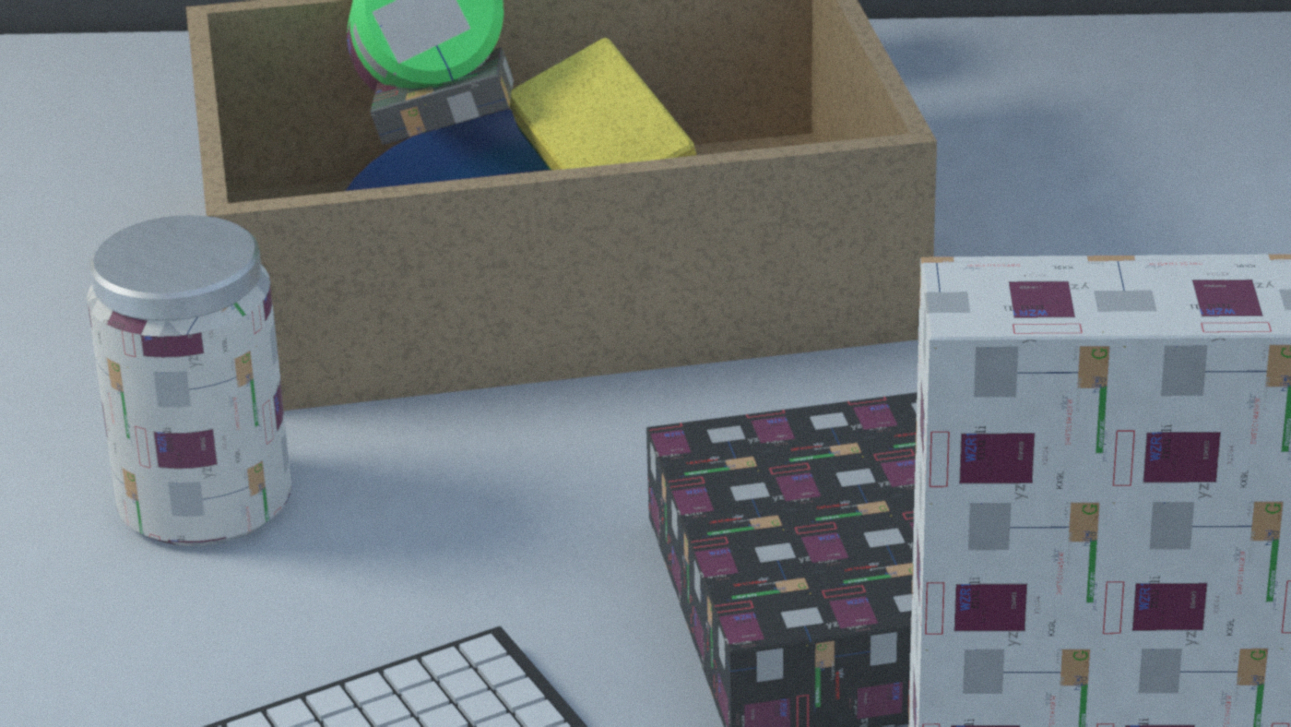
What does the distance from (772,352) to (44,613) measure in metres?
0.419

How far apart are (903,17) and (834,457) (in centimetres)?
62.8

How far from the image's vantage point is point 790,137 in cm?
181.4

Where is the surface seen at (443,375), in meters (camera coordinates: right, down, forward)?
(-0.107, 0.006, 1.570)

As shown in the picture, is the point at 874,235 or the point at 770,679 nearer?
the point at 770,679

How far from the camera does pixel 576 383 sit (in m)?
1.581

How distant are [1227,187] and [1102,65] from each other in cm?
17.8

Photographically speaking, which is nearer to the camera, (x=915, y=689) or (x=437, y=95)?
(x=915, y=689)

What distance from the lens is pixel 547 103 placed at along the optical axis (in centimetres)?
163.8

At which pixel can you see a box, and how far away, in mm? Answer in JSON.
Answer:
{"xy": [443, 101], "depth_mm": 1623}

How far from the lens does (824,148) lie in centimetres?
154.5

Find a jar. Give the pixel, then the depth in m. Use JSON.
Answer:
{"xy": [189, 379], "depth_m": 1.404}

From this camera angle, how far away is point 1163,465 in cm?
105.5

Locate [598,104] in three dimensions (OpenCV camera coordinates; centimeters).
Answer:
(-2.6, -14.2, 163.0)

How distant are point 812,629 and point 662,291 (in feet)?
1.045

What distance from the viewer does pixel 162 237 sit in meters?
1.431

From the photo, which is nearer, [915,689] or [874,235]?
[915,689]

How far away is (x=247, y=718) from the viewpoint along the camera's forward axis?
1.314m

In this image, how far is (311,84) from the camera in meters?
1.744
